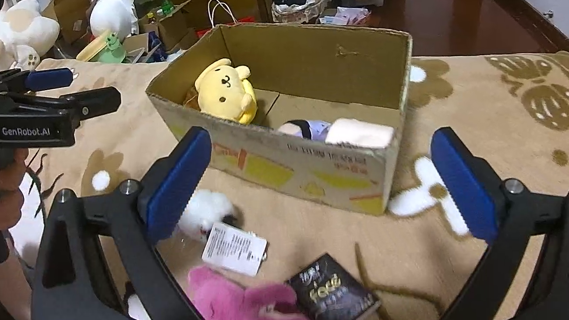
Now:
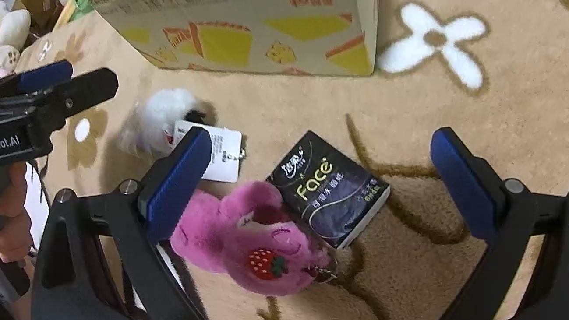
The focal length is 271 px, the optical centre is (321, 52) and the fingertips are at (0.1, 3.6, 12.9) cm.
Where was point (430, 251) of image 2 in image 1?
out of view
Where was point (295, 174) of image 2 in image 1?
[310, 282]
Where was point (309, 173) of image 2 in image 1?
[321, 283]
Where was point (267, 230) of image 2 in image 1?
[284, 319]
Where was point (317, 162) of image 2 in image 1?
[329, 276]
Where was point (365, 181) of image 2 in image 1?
[363, 294]
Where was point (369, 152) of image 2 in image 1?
[369, 273]
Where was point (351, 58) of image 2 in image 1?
[368, 204]
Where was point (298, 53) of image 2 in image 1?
[327, 192]
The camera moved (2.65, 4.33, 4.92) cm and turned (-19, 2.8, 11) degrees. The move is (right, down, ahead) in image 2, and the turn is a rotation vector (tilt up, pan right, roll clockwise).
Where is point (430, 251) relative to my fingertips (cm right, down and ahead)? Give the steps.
Match in image 1: out of view, so can't triangulate
Depth by eye ~ 11.6 cm
Right of the camera ~ 6.3 cm
Down from the camera ~ 11.6 cm
From the fingertips = (right, down, depth) - fingertips = (6.3, 11.6, 11.6) - (0.1, 3.6, 12.9) = (6.2, 8.0, -1.3) cm
Is that point where the fingertips would close? no
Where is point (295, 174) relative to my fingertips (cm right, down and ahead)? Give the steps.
Match in image 1: (310, 282)
Lens distortion: too large to triangulate
Depth by eye ~ 14.8 cm
Right of the camera ~ -1.5 cm
Down from the camera ~ 7.2 cm
From the fingertips = (right, down, depth) - fingertips = (-1.5, 7.2, 14.8) - (0.1, 3.6, 12.9) = (-1.6, 3.6, 1.9) cm
Is that point where the fingertips would close? no
